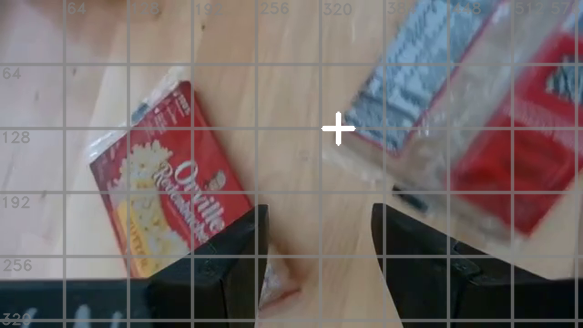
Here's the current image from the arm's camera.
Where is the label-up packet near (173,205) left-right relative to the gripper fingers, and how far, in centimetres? 8.8 cm left
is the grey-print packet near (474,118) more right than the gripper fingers yes
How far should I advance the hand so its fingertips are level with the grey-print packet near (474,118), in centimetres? around 4.5 cm
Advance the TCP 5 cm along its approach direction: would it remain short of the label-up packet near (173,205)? yes
